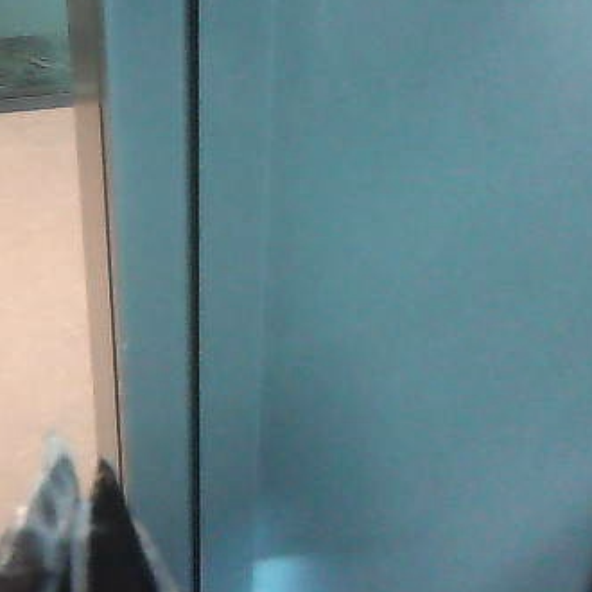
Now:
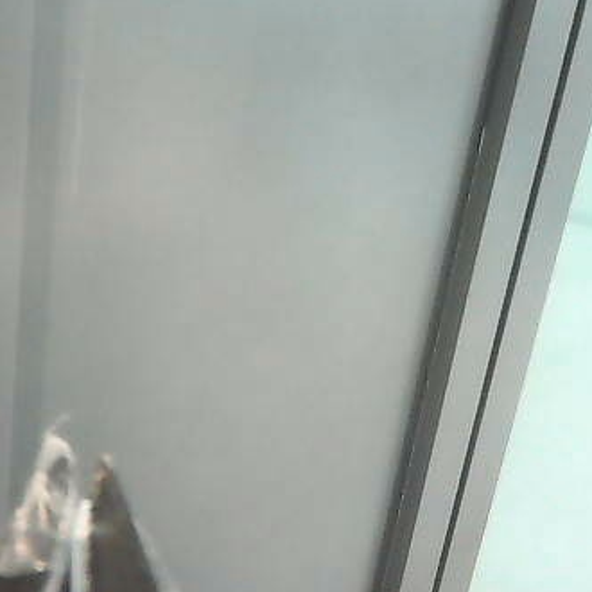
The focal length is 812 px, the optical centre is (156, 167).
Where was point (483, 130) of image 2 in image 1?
out of view
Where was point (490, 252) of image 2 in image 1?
out of view
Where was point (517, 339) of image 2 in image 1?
out of view
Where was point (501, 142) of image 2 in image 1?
out of view
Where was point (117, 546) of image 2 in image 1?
on the gripper
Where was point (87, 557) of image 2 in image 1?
on the gripper
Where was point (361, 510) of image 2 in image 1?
out of view
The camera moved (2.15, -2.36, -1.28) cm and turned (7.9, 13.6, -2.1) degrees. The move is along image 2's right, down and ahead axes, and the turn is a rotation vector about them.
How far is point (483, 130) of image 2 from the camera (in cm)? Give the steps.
In image 1: out of view, so can't triangulate
Depth ≈ 34.8 cm
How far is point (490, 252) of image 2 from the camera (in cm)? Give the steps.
In image 1: out of view, so can't triangulate
Depth ≈ 35.9 cm
